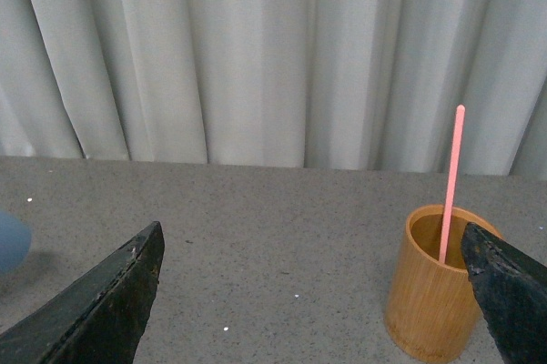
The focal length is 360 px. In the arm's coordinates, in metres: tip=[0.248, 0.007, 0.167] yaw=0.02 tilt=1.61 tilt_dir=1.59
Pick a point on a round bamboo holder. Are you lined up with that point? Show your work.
Round bamboo holder: at (432, 313)
Spot straight below the gripper: below the image
Error right in the image ≈ 0.122 m
Error up in the image ≈ 0.132 m
Image right, in the arm's axes = (cos(yaw), sin(yaw)) = (cos(0.02), sin(0.02)) = (1.000, 0.020)
Image up, in the arm's axes = (-sin(yaw), cos(yaw)) = (-0.020, 1.000)
Move = error right × image right + error up × image up = 0.122 × (1.000, 0.020) + 0.132 × (-0.020, 1.000) = (0.119, 0.134) m
New position = tip + move = (0.248, 0.007) + (0.119, 0.134) = (0.367, 0.141) m
Length of the move = √(0.119² + 0.134²) = 0.179 m
Lined up (within 0.02 m)? 0.179 ≥ 0.02, so no
